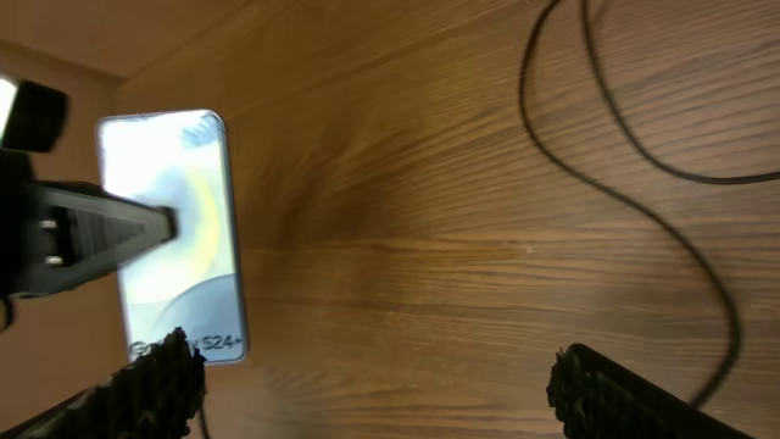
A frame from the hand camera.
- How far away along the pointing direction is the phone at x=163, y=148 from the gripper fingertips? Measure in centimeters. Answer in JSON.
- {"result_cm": 16.1}
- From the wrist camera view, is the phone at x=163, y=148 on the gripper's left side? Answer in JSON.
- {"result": true}
